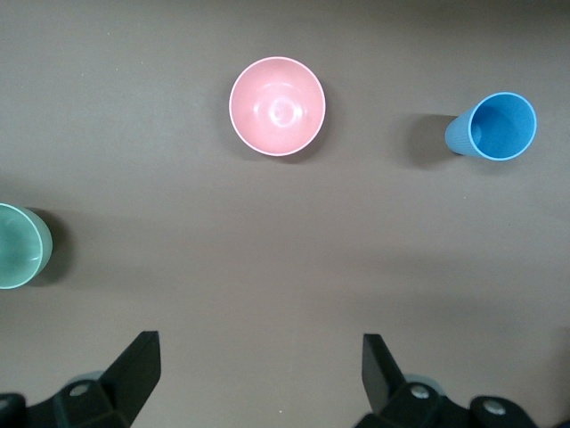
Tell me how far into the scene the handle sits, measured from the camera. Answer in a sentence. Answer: I can't spot any handle.
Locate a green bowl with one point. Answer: x=17, y=247
